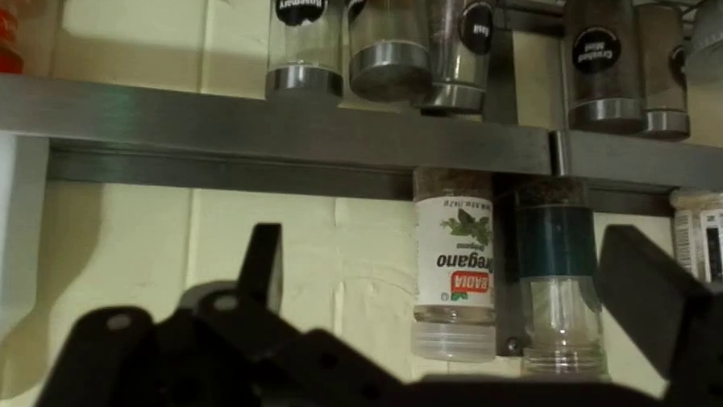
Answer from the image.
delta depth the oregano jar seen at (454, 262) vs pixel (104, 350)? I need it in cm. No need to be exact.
approximately 22 cm
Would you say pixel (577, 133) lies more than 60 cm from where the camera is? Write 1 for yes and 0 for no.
0
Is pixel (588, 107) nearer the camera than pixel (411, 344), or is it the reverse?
pixel (411, 344)
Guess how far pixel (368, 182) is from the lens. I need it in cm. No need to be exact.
approximately 36 cm
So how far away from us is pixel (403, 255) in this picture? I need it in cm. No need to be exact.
approximately 36 cm
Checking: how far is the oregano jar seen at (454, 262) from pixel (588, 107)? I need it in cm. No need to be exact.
approximately 15 cm
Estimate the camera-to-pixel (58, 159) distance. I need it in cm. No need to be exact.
approximately 30 cm
